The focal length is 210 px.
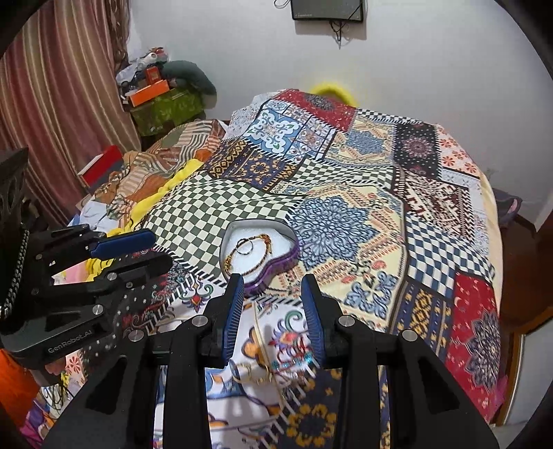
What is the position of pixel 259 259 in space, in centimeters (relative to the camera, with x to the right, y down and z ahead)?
(-1.3, 3.8, 25.8)

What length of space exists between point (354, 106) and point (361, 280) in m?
1.291

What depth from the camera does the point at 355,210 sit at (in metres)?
0.304

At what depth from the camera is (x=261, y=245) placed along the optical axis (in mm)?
271

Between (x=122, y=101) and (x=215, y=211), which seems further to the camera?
(x=122, y=101)

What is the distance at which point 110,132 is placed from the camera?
125.7 cm

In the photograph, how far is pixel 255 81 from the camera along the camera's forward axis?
4.062ft

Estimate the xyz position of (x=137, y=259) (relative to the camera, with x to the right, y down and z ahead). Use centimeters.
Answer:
(-9.1, 2.2, 12.7)

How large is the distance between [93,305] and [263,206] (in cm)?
28.3

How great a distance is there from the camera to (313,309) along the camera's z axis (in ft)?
0.293

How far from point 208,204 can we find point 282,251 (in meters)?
0.173

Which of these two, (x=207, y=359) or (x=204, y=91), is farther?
(x=204, y=91)

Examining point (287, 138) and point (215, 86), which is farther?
point (215, 86)

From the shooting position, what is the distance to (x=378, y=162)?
43.3 centimetres

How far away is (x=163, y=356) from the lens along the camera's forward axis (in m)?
0.061

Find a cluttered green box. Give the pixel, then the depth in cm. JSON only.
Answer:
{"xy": [166, 105], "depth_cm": 120.9}

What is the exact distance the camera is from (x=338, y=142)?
0.523 meters

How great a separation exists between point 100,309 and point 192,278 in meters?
0.206
